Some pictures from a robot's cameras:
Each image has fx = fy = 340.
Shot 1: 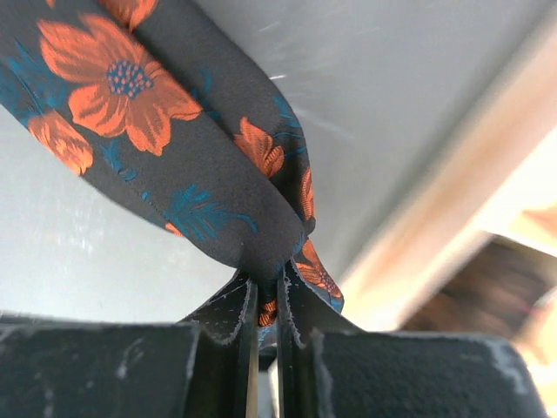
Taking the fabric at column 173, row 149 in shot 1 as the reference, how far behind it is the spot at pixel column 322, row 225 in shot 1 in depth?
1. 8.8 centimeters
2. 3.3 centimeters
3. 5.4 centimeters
1
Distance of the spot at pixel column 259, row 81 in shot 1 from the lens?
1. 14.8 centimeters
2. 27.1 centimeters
1
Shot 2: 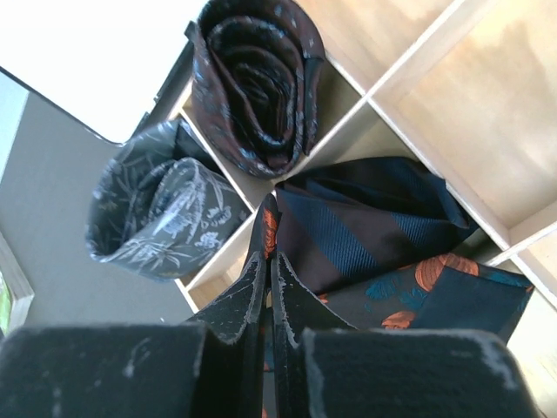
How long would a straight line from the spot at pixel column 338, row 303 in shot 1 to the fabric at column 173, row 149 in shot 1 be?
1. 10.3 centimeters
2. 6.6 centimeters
1
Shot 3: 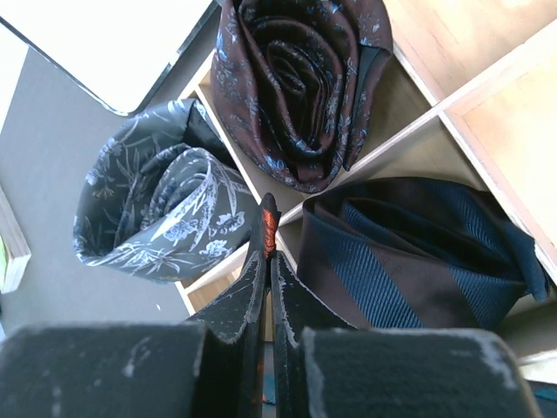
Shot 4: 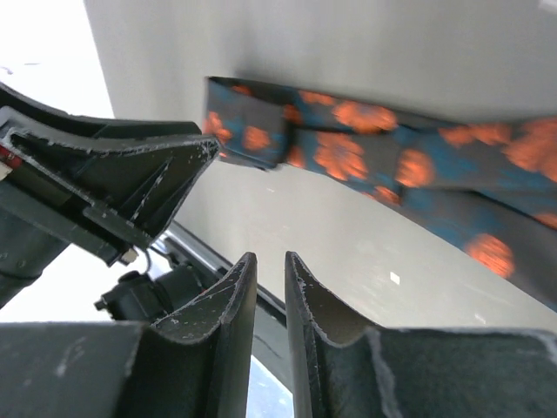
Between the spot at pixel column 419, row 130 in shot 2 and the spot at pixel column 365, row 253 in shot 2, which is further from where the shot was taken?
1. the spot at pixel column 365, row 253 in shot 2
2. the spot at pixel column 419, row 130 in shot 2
2
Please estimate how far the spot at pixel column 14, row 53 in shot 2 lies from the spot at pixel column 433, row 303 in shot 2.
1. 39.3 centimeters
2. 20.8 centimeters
1
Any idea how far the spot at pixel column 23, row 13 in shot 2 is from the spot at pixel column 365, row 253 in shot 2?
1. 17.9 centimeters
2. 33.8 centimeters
2
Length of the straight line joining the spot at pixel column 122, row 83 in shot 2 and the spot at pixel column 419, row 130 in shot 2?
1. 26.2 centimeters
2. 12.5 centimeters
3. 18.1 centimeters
1
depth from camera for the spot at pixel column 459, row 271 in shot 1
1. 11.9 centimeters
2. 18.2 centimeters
2
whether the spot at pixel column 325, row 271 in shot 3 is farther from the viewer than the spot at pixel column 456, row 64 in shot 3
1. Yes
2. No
2
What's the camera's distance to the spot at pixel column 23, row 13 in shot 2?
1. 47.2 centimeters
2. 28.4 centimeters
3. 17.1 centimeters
2
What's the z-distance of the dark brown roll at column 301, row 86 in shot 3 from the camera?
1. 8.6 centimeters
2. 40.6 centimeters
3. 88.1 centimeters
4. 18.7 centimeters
4
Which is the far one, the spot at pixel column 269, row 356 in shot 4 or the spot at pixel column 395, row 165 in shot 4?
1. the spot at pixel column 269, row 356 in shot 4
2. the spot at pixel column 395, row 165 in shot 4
1
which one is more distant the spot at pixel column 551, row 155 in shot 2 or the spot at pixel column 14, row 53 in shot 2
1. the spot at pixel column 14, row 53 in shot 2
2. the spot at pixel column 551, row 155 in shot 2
1
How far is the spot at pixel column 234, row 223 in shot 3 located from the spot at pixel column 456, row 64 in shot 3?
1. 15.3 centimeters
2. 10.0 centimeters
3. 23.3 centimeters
1
